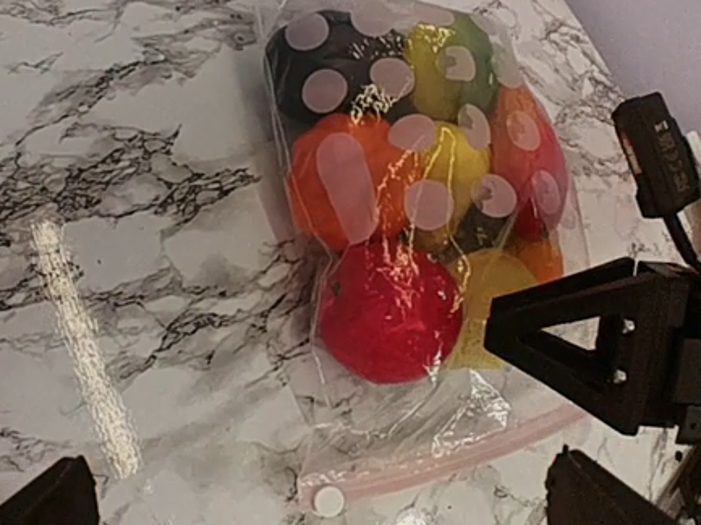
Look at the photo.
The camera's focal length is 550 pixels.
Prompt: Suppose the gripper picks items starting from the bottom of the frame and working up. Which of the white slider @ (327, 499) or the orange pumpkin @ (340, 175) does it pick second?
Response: the orange pumpkin

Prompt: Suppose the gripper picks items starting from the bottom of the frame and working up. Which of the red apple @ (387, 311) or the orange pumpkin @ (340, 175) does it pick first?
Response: the red apple

